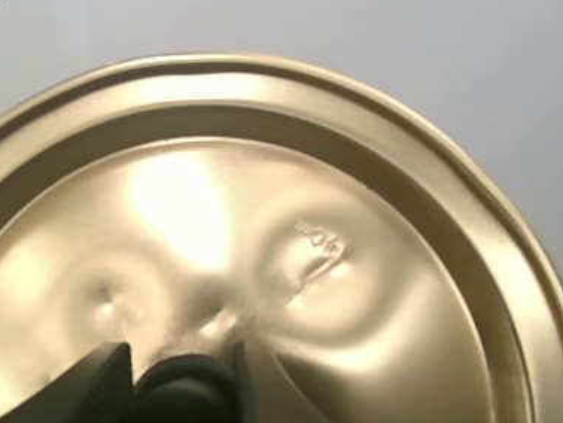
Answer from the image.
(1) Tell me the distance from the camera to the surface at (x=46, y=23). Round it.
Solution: Estimated at 32 cm.
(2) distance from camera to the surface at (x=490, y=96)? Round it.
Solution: Maybe 36 cm.
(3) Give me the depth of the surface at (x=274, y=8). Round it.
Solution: I'd estimate 36 cm.
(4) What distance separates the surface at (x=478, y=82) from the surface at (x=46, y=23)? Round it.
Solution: I'd say 26 cm.
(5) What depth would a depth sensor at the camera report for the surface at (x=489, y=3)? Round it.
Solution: Its depth is about 37 cm.
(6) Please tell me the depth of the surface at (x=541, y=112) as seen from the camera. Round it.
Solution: Roughly 36 cm.
